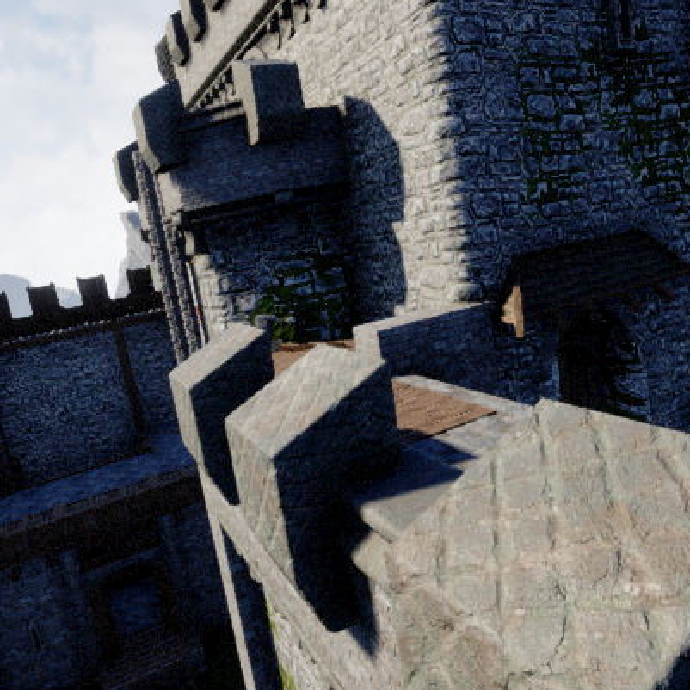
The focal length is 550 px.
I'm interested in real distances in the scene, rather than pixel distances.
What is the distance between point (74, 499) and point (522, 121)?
1702 cm

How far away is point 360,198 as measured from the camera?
51.2 feet

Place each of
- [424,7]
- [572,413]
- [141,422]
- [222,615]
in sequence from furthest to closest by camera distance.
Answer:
[141,422] > [222,615] > [424,7] > [572,413]

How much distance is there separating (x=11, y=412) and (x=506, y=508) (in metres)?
23.4

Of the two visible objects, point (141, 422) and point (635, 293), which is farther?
point (141, 422)

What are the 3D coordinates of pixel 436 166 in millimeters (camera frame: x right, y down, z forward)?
(1972, -4018, 12591)

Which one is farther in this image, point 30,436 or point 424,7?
point 30,436

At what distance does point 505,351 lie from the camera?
13388 mm

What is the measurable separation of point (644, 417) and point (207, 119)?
14.3 metres

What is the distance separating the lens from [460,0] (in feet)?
38.4

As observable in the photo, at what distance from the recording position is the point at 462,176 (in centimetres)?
1239

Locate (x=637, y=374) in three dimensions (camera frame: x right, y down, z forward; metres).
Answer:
(7.61, 0.76, 15.44)

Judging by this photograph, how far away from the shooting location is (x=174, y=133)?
49.3 ft

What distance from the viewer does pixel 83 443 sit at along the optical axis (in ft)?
74.4

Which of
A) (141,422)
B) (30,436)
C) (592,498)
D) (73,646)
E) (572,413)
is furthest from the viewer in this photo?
(141,422)

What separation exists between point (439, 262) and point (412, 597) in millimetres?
11114

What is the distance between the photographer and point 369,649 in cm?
495

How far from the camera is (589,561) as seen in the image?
2.39m

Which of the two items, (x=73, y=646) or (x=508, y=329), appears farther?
(x=73, y=646)

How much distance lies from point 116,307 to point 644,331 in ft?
65.4

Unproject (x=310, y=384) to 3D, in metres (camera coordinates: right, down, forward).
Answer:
(-0.35, 0.37, 5.23)

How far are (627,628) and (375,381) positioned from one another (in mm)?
2918

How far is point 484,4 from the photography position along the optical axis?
12.0 m
